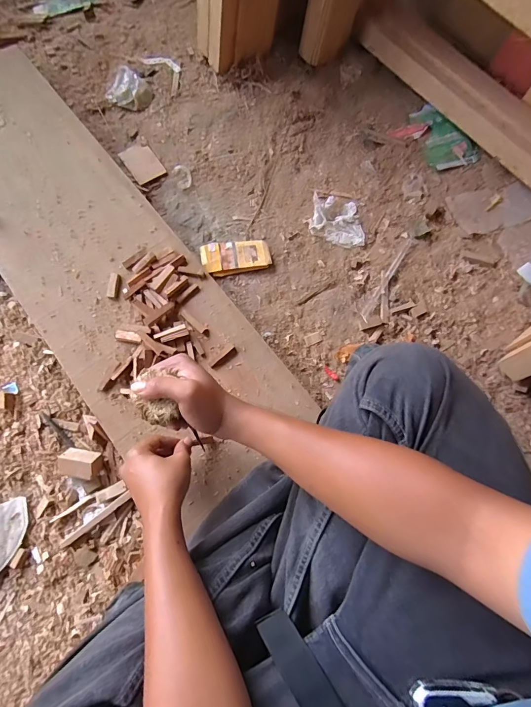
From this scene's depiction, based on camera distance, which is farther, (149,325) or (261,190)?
(261,190)

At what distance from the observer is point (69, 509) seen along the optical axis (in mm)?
589

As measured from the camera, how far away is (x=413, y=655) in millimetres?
350

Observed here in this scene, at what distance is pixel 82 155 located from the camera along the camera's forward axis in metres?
0.715

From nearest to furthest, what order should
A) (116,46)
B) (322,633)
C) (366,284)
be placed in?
(322,633) → (366,284) → (116,46)

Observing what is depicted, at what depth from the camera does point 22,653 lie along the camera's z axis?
1.747 ft

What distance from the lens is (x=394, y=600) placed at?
0.354 metres

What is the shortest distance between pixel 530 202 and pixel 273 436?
72.7 cm

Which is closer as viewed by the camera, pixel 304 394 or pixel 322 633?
pixel 322 633

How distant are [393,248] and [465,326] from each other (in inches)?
7.65

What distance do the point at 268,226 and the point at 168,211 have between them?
0.663 ft

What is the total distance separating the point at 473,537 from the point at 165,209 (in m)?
0.725

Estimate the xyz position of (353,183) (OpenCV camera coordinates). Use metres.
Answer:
(0.177, -0.343, 0.772)

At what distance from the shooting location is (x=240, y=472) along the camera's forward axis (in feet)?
1.859

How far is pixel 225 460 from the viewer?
57.1 centimetres

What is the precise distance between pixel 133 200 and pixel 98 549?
589 mm

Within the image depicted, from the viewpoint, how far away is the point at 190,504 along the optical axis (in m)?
0.553

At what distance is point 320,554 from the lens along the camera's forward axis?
0.393 m

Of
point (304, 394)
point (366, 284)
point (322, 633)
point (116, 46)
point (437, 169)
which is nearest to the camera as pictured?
point (322, 633)

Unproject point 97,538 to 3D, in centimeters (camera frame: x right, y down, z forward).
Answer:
(-25.5, 28.1, 58.1)

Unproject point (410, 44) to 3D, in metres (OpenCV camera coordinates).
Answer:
(0.288, -0.616, 0.761)

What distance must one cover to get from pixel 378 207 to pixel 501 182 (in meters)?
0.250

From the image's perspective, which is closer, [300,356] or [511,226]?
[300,356]
